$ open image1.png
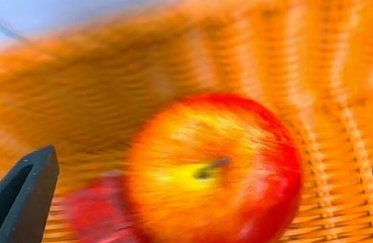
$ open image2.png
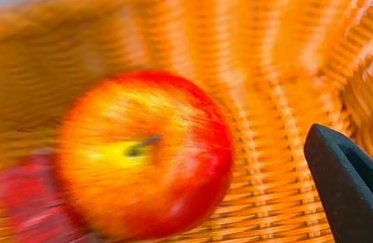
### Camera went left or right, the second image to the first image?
left

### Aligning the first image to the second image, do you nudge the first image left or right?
left

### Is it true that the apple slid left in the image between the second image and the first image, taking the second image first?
no

